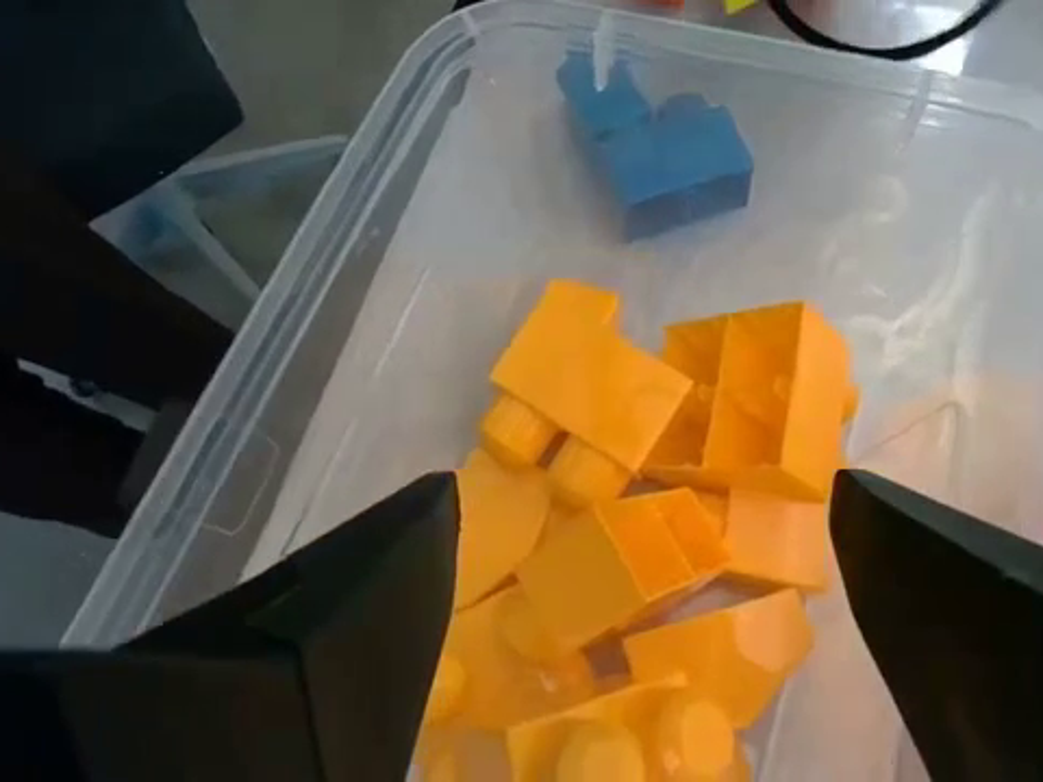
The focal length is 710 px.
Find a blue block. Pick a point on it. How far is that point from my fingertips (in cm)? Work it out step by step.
Where the fingertips would meet: pixel (646, 512), depth ≈ 10.9 cm
Blue block: pixel (674, 161), depth ≈ 31.8 cm
Ahead = object depth − fingertip depth = 31.8 − 10.9 = 20.9 cm
Right of the fingertips ≈ 3.3 cm
Down from the fingertips ≈ -12.3 cm
Total distance = √(ahead² + right² + down²) = √(20.9² + 3.3² + (-12.3)²) = 24.5 cm
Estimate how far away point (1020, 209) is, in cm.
33.1
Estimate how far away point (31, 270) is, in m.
0.551
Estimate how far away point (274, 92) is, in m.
1.457
